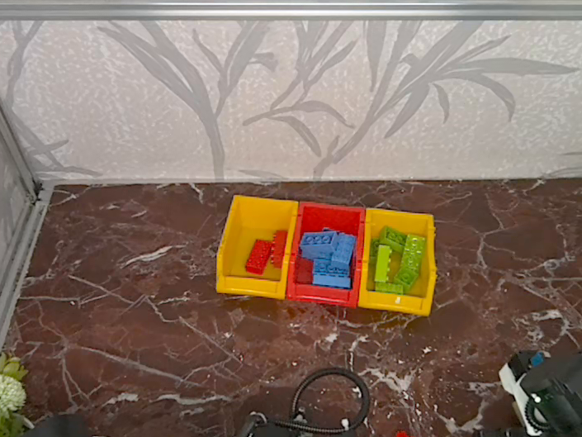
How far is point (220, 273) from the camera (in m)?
1.035
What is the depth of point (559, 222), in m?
1.172
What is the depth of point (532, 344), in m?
1.001
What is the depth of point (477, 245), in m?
1.136
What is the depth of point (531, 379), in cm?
58.5
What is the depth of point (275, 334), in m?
1.011
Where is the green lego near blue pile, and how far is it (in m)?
(413, 253), 1.090 m
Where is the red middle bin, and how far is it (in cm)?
(314, 216), 107.6 cm
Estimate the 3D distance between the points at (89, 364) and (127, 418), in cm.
11.6
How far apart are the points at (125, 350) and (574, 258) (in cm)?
81.5
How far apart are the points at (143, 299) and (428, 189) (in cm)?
59.9
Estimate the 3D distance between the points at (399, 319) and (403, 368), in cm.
9.2
